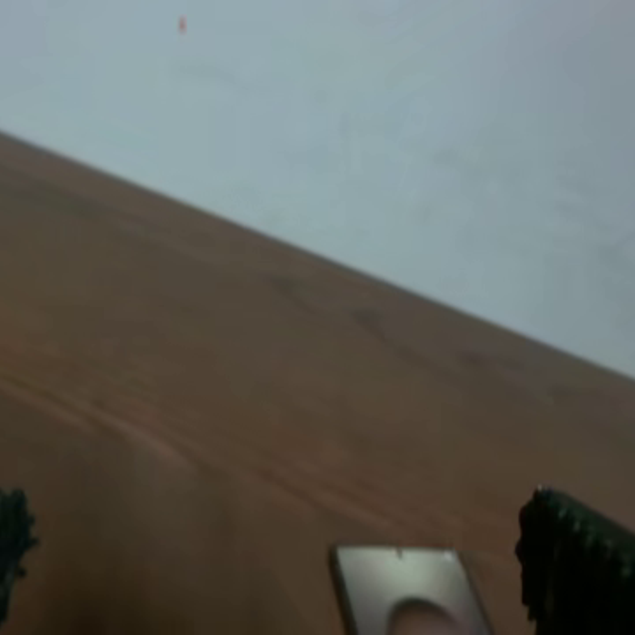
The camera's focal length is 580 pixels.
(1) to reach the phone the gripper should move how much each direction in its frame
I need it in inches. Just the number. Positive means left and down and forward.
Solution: [-2.6, 7.0, 5.0]
